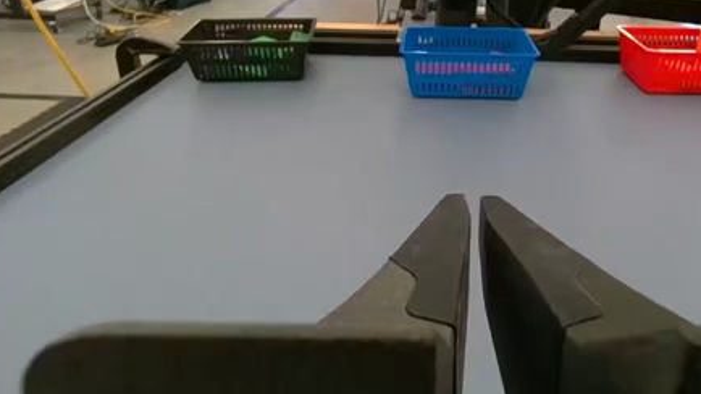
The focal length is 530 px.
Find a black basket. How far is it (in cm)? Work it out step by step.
Location: (243, 49)
Opposite edges: (181, 50), (307, 50)
Size in the image = 307 - 181 = 126 px
True size: about 14.4 cm
Depth = focal length * true size / size in the image = 530 * 14.4 / 126 = 60.6 cm
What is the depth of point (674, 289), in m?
0.321
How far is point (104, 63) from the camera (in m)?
3.248
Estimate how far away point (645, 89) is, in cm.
62.2
